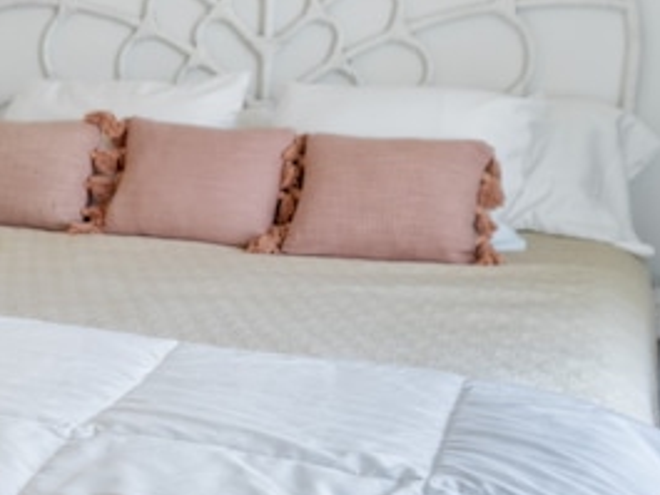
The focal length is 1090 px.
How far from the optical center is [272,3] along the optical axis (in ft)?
9.49

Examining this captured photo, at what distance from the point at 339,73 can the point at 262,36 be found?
229 millimetres

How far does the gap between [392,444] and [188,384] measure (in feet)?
0.81

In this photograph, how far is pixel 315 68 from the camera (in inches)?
114

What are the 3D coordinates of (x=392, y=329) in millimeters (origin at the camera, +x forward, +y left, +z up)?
(1624, -88, -121)

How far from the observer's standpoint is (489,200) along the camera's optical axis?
232 centimetres

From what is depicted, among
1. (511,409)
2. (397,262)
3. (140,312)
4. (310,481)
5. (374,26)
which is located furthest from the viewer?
(374,26)

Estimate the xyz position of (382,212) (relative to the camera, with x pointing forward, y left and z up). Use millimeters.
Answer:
(2220, -99, 67)

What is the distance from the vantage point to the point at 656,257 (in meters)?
2.81

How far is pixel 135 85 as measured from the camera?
9.15 ft

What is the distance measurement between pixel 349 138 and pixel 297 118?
0.68ft

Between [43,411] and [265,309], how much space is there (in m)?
0.70

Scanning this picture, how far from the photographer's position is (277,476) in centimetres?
94

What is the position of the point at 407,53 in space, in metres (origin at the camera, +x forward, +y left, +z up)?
(2.85, -0.18, 0.48)

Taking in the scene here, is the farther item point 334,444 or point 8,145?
point 8,145

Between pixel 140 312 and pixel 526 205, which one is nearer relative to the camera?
pixel 140 312

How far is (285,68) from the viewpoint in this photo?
292 centimetres

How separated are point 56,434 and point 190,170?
4.59 ft

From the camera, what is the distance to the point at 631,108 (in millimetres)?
2729

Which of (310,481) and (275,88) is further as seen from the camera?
(275,88)

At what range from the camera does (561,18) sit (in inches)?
109

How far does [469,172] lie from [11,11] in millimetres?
1559

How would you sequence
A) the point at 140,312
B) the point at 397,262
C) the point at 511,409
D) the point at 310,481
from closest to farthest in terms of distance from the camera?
the point at 310,481, the point at 511,409, the point at 140,312, the point at 397,262
